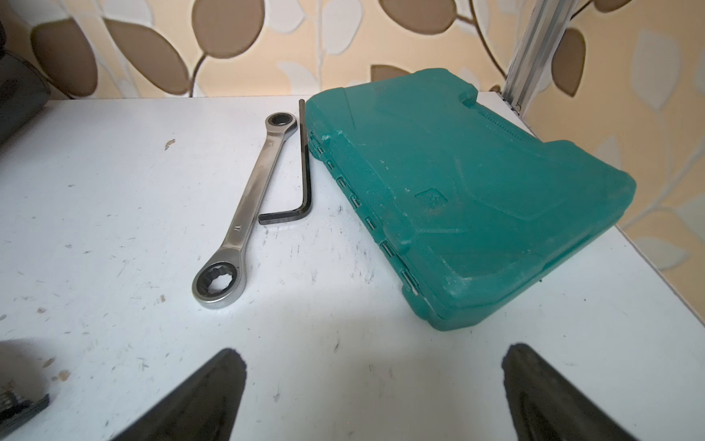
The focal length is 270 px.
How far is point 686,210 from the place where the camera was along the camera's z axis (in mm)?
215

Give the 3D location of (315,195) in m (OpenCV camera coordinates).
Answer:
(-0.035, -0.024, 0.267)

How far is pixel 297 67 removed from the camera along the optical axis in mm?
376

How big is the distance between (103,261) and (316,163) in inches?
7.61

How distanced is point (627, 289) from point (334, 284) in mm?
233

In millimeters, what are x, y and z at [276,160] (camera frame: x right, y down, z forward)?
(-82, -62, 296)

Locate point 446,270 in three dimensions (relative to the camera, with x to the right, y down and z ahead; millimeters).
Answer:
(55, 26, 153)

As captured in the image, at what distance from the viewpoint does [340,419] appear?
0.156m

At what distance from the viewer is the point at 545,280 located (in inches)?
8.15

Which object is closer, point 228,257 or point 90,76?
point 228,257

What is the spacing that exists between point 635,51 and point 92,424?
1.630ft

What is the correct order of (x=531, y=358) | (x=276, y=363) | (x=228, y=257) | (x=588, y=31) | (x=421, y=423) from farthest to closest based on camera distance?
(x=588, y=31) > (x=228, y=257) > (x=276, y=363) > (x=421, y=423) > (x=531, y=358)

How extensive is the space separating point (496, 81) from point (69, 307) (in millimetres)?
548

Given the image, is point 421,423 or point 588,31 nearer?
point 421,423

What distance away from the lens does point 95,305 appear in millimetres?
200

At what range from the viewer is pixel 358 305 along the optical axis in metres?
0.196

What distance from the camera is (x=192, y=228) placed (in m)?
0.243

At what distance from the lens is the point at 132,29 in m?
0.335

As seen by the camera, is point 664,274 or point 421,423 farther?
point 664,274

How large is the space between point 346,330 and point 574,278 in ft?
0.613

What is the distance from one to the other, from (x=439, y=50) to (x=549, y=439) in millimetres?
425

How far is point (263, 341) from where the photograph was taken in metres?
0.183

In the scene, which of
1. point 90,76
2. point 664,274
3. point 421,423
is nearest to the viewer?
point 421,423
